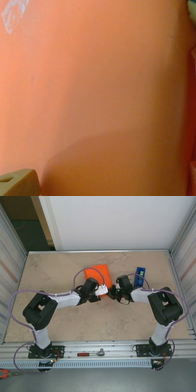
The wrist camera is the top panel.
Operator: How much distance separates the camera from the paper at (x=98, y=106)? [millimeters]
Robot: 85 millimeters
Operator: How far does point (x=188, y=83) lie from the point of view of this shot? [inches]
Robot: 2.8 inches
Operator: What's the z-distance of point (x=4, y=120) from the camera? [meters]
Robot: 0.121 meters
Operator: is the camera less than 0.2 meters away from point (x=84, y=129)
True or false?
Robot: true
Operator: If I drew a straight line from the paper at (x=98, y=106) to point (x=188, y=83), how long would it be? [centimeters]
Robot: 3.6 centimeters
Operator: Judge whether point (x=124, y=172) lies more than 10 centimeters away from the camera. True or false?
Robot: false
